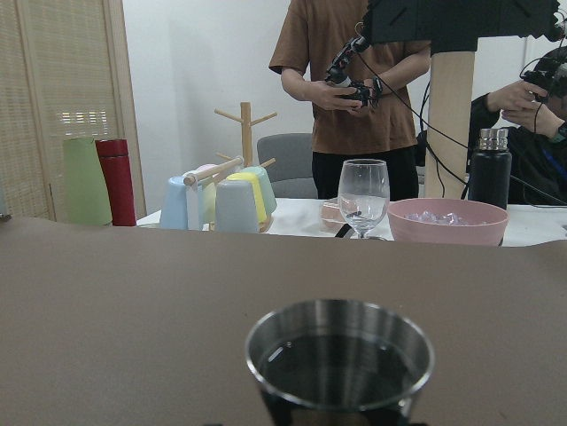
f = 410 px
Operator: Report the depth value at the spot at <233, 248>.
A: 20.8 inches
B: 44.3 inches
C: 94.5 inches
D: 9.8 inches
Robot: A
Operator: What's the as-the-crow-flies distance from the spot at <233, 248> to the spot at <457, 223>?
A: 61.3 inches
B: 26.7 inches
C: 17.6 inches
D: 40.5 inches
Robot: C
Operator: What's the distance to the spot at <457, 223> from the camera position?
A: 29.8 inches
B: 46.5 inches
C: 72.5 inches
D: 113.0 inches
Robot: A
